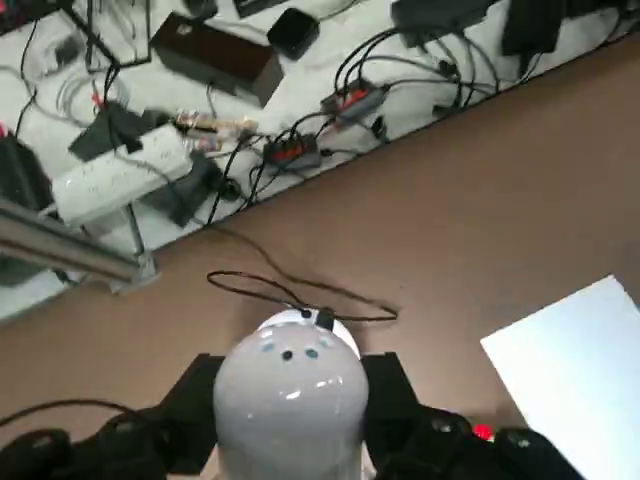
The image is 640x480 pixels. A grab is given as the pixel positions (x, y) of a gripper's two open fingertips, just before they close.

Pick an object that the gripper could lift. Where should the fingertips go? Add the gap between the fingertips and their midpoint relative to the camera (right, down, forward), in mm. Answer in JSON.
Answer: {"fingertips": [[368, 147], [384, 111]], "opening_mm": 72, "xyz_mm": [89, -192, 645]}

